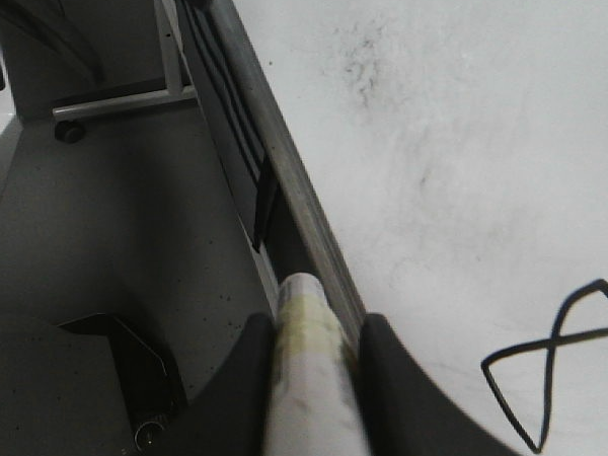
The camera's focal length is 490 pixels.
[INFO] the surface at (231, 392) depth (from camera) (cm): 8.0
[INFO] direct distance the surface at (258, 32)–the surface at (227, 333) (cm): 91.3
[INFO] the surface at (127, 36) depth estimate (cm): 108.6
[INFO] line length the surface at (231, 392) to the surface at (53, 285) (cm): 123.0
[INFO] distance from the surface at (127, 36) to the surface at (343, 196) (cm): 97.6
